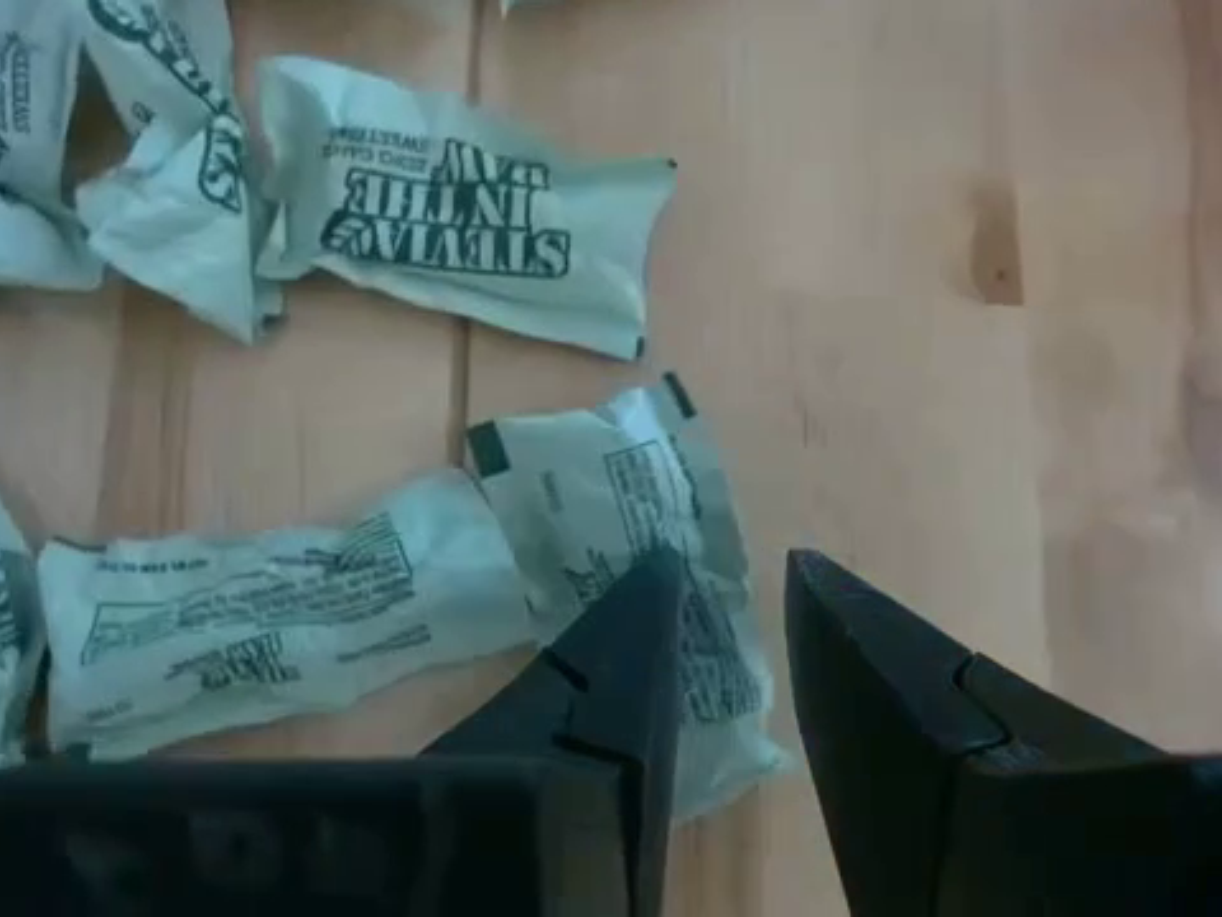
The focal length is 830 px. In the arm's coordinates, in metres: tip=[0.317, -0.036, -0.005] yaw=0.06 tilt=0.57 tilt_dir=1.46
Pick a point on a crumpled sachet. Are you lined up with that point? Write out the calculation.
Crumpled sachet: at (637, 551)
Spot straight below the gripper: (745, 597)
Gap right in the image ≈ -0.016 m
Gap up in the image ≈ 0.005 m
Image right, in the arm's axes = (cos(yaw), sin(yaw)) = (cos(0.06), sin(0.06)) = (0.998, 0.060)
Image up, in the arm's axes = (-sin(yaw), cos(yaw)) = (-0.060, 0.998)
Move = gap right · image right + gap up · image up = -0.016 · (0.998, 0.060) + 0.005 · (-0.060, 0.998) = (-0.016, 0.004) m
New position = tip + move = (0.317, -0.036) + (-0.016, 0.004) = (0.301, -0.032) m
Distance to move = √((-0.016)² + 0.004²) = 0.016 m
Lined up (within 0.02 m)? 0.016 < 0.02, so yes
